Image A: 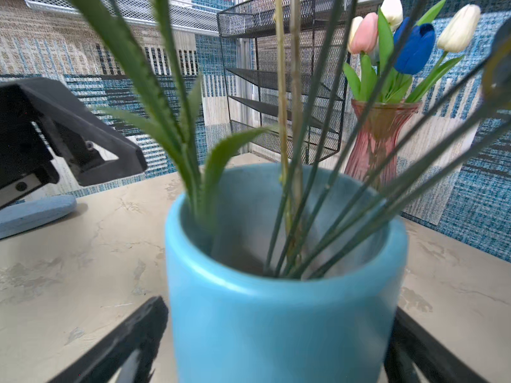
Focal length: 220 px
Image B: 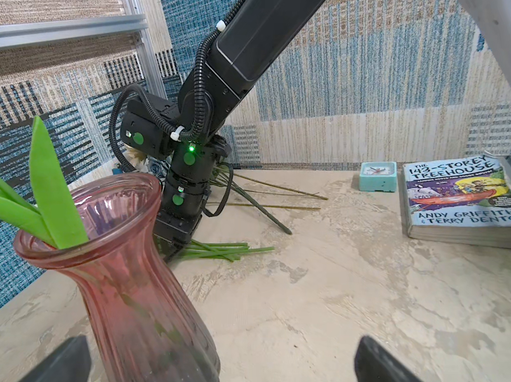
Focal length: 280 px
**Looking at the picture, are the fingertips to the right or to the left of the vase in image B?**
right

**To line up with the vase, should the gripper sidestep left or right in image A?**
right

